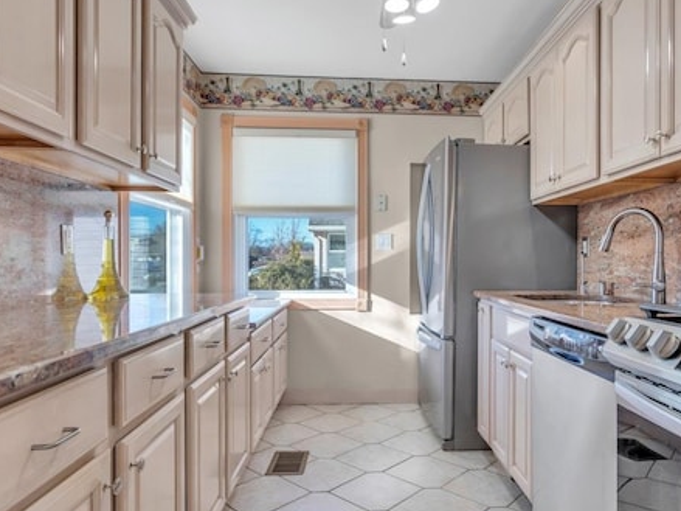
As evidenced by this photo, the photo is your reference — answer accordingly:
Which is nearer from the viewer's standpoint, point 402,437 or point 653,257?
point 653,257

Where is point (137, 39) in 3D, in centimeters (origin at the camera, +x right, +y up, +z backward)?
(-71, 76, -184)

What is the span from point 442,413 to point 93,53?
2295 mm

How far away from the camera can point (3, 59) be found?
120cm

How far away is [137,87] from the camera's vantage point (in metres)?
1.85

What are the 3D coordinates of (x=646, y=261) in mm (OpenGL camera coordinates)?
(1391, -28, -2116)

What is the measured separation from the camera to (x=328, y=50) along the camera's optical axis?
318 cm

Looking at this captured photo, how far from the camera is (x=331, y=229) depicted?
12.2ft

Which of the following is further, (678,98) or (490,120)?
(490,120)

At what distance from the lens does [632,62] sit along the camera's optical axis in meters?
1.73

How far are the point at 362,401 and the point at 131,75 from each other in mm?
2639

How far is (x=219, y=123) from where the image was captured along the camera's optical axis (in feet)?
12.0

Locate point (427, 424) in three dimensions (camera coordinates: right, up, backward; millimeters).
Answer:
(562, -1083, -3110)

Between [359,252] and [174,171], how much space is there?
168cm

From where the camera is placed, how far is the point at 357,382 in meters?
3.64

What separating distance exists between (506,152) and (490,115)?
80 centimetres

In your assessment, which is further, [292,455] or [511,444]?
[292,455]

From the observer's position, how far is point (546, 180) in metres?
2.46

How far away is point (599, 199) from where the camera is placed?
8.22 feet

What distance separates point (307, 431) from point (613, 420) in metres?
2.19

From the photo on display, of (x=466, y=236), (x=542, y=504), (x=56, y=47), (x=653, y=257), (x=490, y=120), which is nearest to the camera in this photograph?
(x=56, y=47)

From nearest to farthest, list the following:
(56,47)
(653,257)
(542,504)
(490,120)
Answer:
(56,47), (542,504), (653,257), (490,120)

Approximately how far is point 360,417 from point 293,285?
3.59 feet
